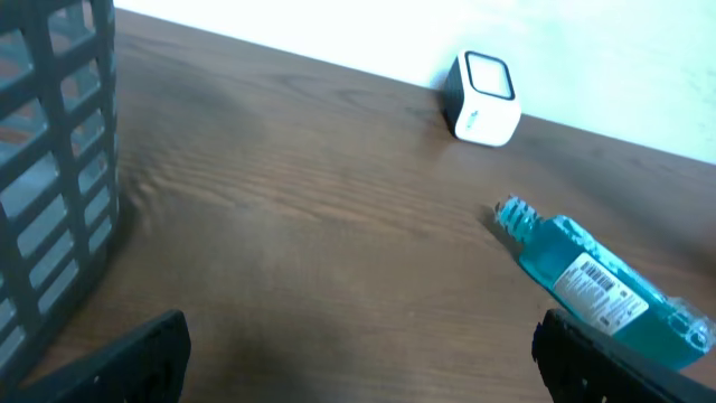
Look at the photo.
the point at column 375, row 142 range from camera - 44cm
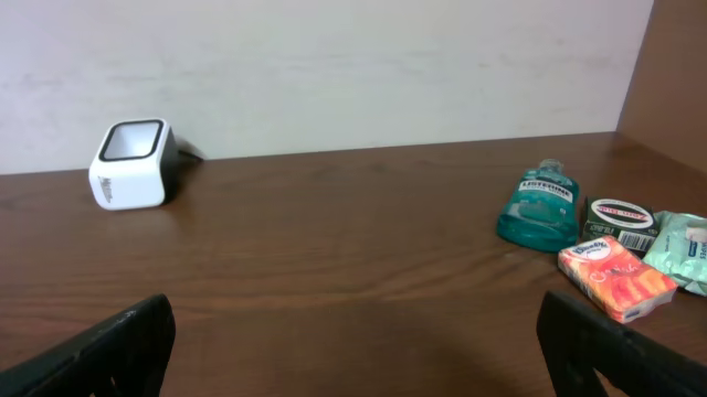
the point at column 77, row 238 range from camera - 41cm
